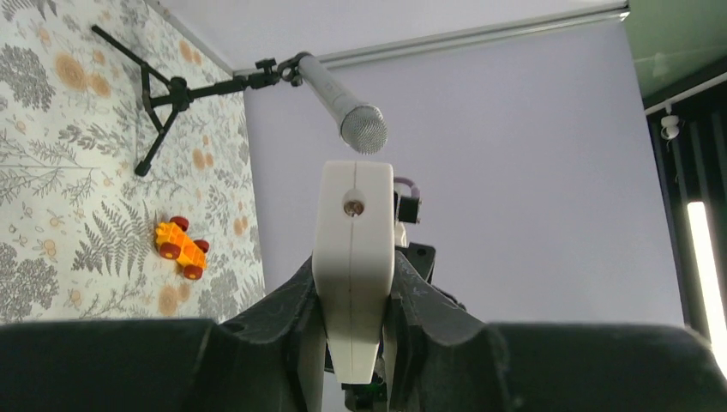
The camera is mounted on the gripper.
> Can you measure the remote @ (353,241) to the spot at (175,257)? Report lengths in m. Digits only.
0.509
> Tell which is farther away: the spot at (63,76) or the remote @ (353,241).
spot at (63,76)
> Compute the depth of the spot at (183,69) in camera coordinates. Report lengths in m. Digits only.
0.665
> depth from camera for the spot at (196,288)
Report lengths in m. Digits only.
0.608
> What distance is the spot at (351,162) from the camera at? Report lengths in m. Digits only.
0.102
> Length of the straight line joining the spot at (63,76) and the spot at (183,69)? Report lengths in m. Digits only.
0.280
> Is the spot at (175,257) further away from the camera than the spot at (387,149)? Write 1 for yes and 0 for no.
0
